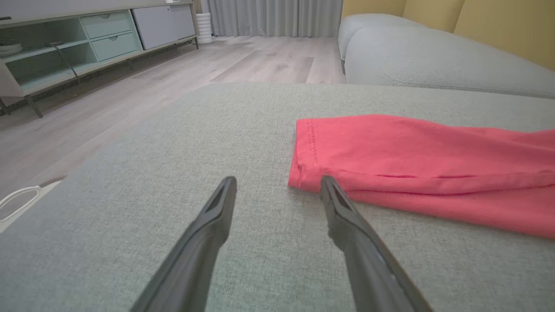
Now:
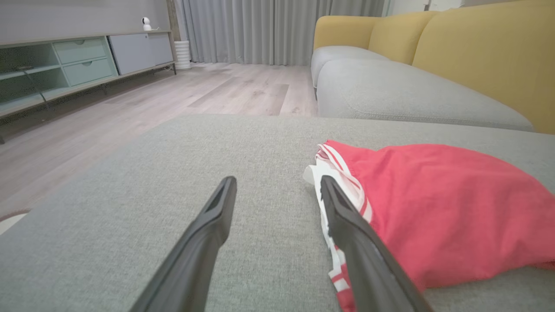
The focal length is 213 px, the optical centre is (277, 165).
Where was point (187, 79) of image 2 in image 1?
[209, 53]
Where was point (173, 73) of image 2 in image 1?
[195, 47]
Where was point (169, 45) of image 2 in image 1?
[191, 18]
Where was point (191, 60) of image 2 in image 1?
[213, 34]
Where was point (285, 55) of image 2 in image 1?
[310, 26]
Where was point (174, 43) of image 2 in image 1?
[196, 16]
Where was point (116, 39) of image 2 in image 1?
[140, 12]
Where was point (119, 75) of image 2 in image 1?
[143, 50]
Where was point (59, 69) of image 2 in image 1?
[87, 44]
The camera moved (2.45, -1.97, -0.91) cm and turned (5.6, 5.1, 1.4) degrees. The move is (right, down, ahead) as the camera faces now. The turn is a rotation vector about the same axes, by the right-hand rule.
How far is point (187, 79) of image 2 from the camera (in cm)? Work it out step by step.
In image 1: (209, 53)
Lens distortion: small
With the camera's turn undone = (209, 53) rotated by (-5.6, -5.1, -1.4) degrees = (189, 77)
Parallax in x = 189 - 187 = 2 px, too small to triangulate
Depth by eye: about 242.7 cm
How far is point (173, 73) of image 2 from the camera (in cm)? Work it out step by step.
In image 1: (195, 47)
Lens distortion: small
With the camera's turn undone = (195, 47) rotated by (-5.6, -5.1, -1.4) degrees = (174, 71)
Parallax in y = 71 - 73 = -2 px, too small to triangulate
Depth by eye: about 272.1 cm
